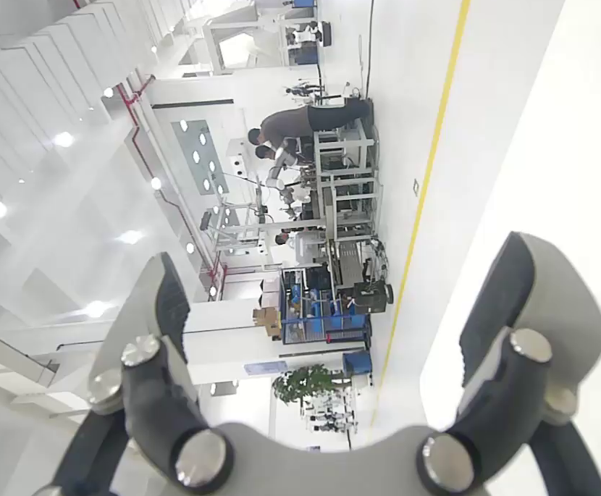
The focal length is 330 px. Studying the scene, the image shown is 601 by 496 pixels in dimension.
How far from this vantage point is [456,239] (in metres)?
2.030

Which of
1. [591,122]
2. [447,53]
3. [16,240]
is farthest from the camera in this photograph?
[16,240]

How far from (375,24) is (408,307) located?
10.486 ft

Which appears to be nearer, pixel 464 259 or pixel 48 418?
pixel 464 259

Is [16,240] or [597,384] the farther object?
[16,240]

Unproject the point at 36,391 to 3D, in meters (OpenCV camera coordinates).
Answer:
(-3.635, 1.970, 4.969)

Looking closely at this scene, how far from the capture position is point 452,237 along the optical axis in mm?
2092

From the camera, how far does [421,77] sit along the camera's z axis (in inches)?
90.63

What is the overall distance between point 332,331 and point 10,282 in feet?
15.209

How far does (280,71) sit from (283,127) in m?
3.130

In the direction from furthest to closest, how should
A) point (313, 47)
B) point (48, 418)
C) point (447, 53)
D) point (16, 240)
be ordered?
1. point (313, 47)
2. point (48, 418)
3. point (16, 240)
4. point (447, 53)

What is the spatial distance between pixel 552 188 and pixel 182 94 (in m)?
7.343

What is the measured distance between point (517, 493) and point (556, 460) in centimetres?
47.8

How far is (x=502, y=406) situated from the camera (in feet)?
0.210

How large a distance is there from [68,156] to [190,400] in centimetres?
615.9

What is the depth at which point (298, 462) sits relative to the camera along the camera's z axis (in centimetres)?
6.0

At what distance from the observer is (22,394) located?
5.018 metres

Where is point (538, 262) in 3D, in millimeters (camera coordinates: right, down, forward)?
(63, 4, 80)

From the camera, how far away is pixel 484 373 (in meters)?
0.072

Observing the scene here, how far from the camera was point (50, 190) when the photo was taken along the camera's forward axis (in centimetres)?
483.7

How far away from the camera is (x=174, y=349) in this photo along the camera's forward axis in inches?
3.52

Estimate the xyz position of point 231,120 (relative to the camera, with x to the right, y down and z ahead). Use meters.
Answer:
(-1.391, -2.662, 6.667)
